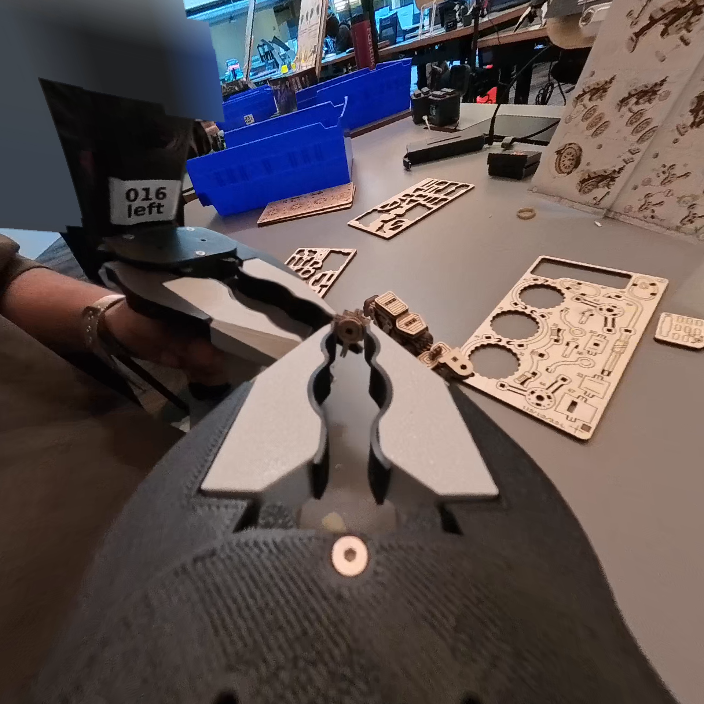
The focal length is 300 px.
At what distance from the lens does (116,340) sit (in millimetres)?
219

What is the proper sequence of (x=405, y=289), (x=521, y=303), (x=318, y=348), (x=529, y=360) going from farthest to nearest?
(x=405, y=289) > (x=521, y=303) > (x=529, y=360) > (x=318, y=348)

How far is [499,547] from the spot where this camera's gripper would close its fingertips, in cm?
11.4

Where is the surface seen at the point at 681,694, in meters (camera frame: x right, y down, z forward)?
(0.115, 0.120, 0.103)

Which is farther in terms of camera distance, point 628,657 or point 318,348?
point 318,348

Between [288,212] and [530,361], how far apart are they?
17.62 inches

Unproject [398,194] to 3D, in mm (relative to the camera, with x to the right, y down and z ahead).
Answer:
(72, -242, 455)

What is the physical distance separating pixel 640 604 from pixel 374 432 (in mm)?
144

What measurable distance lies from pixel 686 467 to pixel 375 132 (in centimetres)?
90.2

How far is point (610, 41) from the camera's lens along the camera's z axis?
10.20 inches

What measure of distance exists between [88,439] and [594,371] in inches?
13.72

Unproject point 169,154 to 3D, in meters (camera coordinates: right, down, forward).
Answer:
(-0.102, -0.110, 0.164)

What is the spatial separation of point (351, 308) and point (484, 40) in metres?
2.36

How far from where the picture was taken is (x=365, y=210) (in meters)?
0.45

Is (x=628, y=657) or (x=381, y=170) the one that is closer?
(x=628, y=657)

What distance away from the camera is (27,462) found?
17.7 centimetres

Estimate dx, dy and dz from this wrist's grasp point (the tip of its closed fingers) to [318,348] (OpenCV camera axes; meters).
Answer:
(-0.013, 0.013, -0.041)

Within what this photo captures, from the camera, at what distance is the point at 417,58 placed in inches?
92.71

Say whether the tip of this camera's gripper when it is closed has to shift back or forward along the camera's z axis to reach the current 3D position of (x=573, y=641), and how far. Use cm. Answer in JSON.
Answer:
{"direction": "back", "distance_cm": 11.1}

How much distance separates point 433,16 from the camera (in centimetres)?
200.7

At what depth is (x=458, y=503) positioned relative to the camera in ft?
0.20

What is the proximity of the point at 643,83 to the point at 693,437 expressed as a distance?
0.975 ft

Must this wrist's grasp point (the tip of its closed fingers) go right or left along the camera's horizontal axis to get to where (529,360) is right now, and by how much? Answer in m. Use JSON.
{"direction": "right", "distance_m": 0.123}

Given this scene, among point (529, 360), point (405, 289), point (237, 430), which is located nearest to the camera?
point (237, 430)

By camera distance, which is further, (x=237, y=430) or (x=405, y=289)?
(x=405, y=289)

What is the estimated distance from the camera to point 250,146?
48.5 centimetres

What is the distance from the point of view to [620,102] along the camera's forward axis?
0.27 metres
